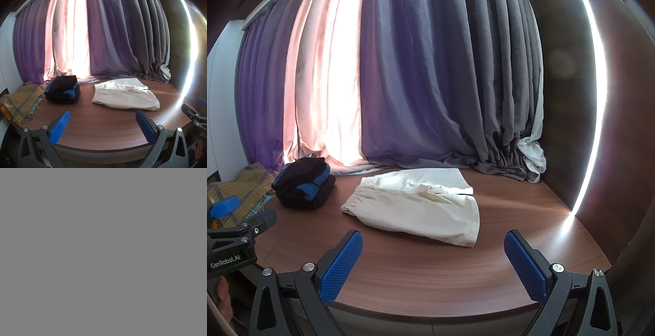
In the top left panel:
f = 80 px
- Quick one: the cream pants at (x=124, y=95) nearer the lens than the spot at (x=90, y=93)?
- yes
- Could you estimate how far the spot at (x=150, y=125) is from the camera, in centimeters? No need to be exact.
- around 7 centimeters
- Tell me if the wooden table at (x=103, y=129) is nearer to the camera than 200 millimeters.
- no
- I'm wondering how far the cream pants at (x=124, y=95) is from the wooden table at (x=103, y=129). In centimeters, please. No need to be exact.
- around 26 centimeters
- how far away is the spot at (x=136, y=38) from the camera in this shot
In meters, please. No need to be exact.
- around 0.53 meters
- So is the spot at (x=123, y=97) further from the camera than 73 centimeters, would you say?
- no
